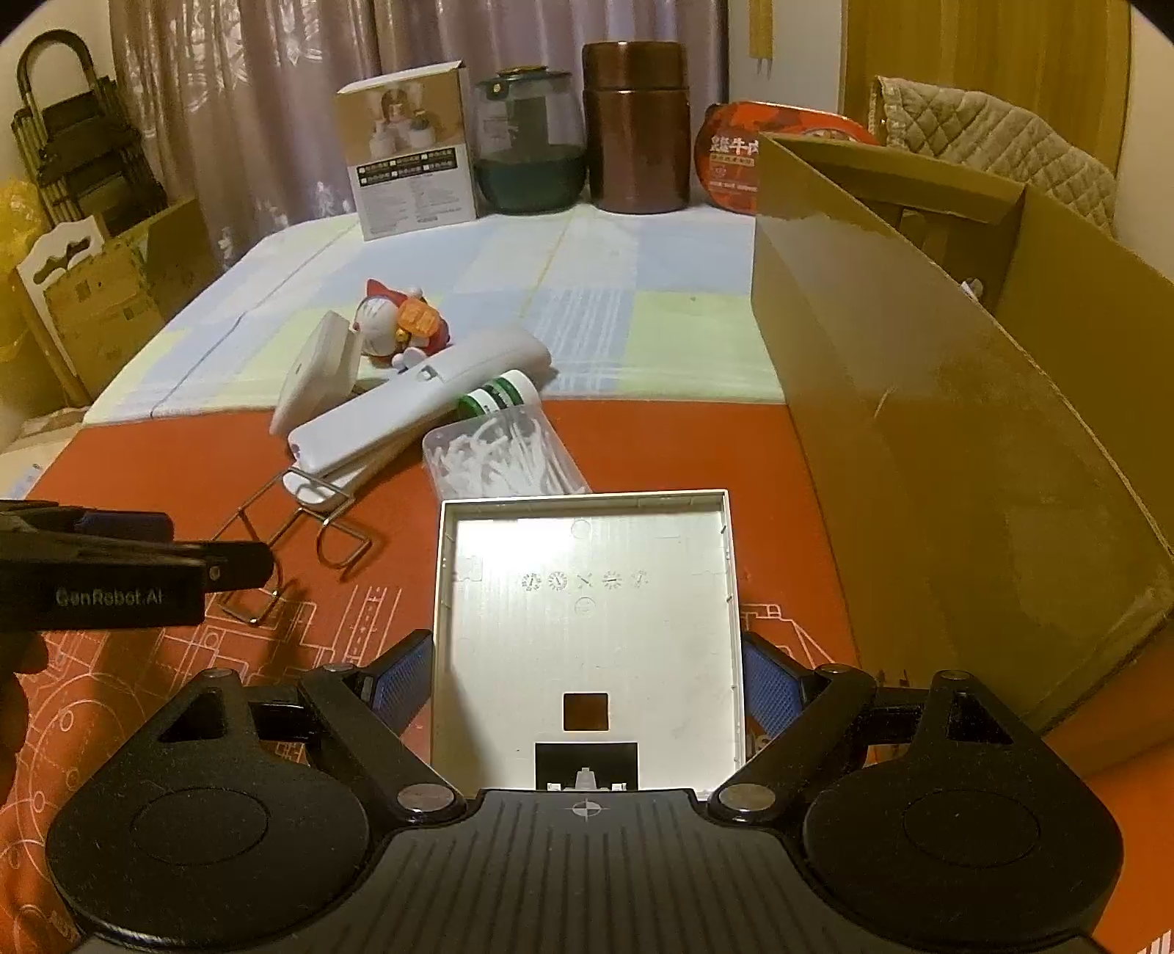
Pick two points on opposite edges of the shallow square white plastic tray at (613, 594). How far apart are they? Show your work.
Real size ≈ 6.4 cm
Opposite edges: (585, 496), (588, 742)
Size in pixels = √((588 − 585)² + (742 − 496)²) = 246 px
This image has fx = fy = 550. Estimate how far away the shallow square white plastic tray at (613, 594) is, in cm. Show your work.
Depth = focal length × real size / size in pixels = 550 × 6.4 / 246 = 14.3 cm
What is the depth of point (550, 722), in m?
0.129
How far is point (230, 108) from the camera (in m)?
1.047
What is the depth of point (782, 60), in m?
0.628
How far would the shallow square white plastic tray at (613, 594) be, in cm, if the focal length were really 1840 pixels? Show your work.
Depth = focal length × real size / size in pixels = 1840 × 6.4 / 246 = 47.9 cm
